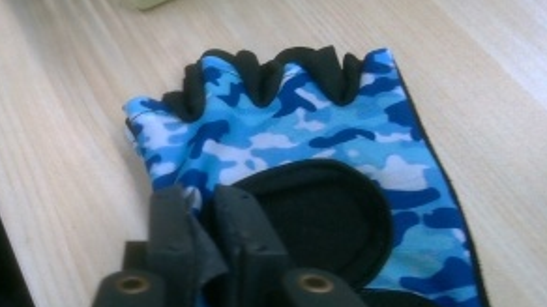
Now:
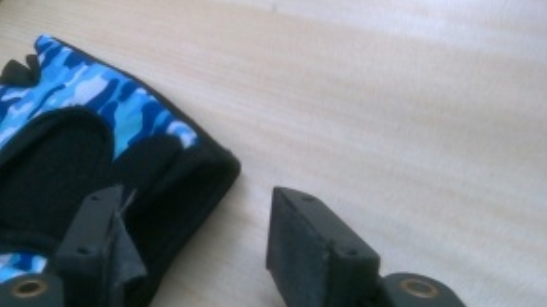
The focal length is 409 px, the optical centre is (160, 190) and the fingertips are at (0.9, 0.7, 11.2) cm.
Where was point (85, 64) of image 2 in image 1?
[410, 132]
